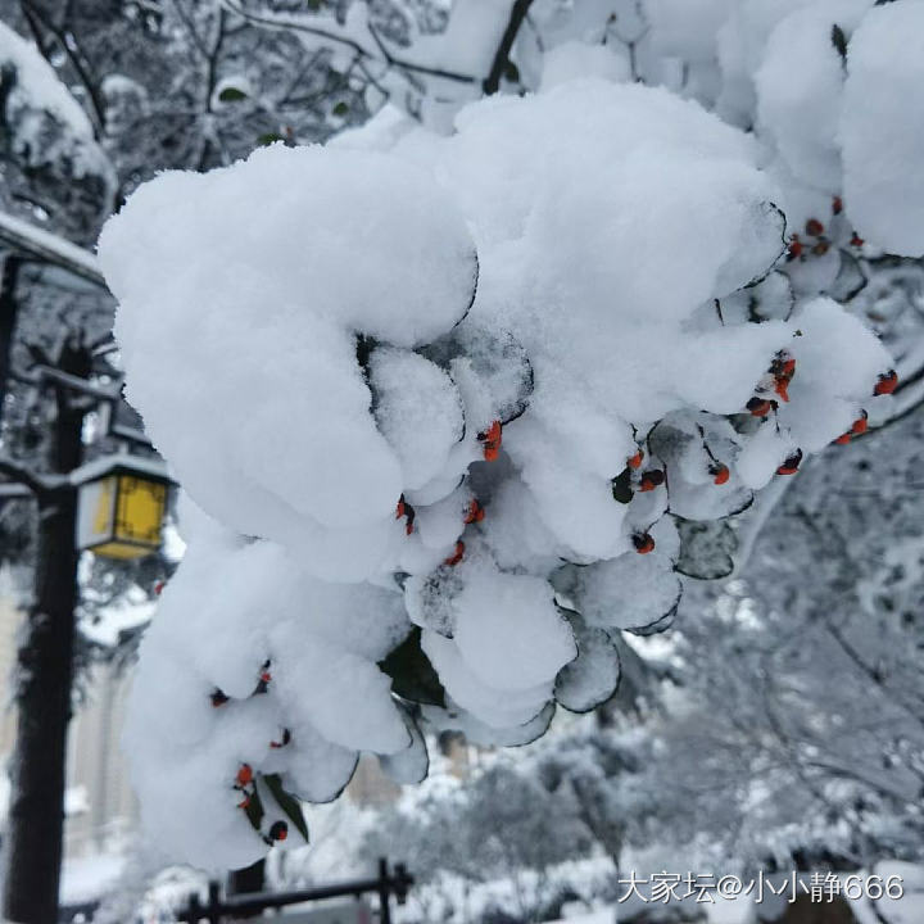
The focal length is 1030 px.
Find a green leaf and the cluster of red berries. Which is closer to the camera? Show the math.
Green leaf: at (413, 673), depth ≈ 46.8 cm
Cluster of red berries: at (818, 236), depth ≈ 53.0 cm
Depths: 46.8 < 53.0
Closer to the camera: green leaf
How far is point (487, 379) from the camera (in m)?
0.375
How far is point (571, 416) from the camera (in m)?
0.395
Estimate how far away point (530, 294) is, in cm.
41.0
